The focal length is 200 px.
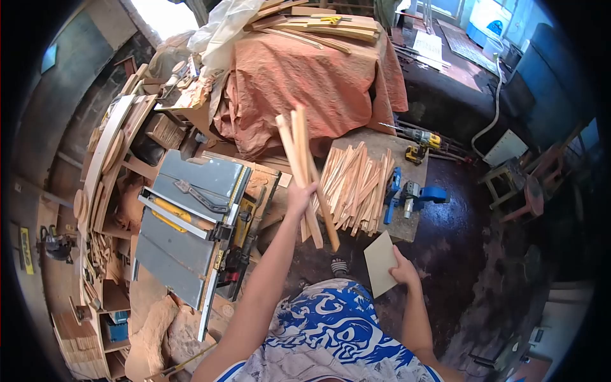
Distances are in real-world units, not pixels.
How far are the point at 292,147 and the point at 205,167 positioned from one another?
0.53 meters

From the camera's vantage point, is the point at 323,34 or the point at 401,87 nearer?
the point at 323,34

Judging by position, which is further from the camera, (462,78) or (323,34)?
(462,78)

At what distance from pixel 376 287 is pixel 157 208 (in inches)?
39.77

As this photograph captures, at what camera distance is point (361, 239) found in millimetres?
1513

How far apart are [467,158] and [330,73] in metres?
1.70

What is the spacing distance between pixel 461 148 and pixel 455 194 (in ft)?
1.84

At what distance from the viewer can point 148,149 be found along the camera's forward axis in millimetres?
1584

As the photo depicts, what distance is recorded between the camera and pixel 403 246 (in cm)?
149.9

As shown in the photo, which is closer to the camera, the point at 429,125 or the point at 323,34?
the point at 323,34

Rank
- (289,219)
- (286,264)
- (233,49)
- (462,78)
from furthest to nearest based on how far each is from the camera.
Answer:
(462,78), (233,49), (289,219), (286,264)

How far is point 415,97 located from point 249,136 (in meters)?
1.48

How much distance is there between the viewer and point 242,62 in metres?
0.77

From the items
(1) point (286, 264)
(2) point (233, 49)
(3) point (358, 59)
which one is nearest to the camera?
(1) point (286, 264)

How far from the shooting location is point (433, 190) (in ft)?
2.62

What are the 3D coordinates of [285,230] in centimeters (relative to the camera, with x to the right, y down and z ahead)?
(-5.6, 7.4, 48.2)

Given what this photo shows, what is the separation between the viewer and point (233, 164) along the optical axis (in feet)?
2.59

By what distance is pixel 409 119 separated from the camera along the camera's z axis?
166.3 centimetres

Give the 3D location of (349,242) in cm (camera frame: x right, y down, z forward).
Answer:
(34.2, 34.2, 153.4)

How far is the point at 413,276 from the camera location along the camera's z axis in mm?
471

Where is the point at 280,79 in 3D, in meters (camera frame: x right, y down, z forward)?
(-0.136, -0.604, 0.835)

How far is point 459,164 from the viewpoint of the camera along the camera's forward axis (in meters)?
1.57

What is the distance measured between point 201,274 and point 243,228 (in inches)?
14.36
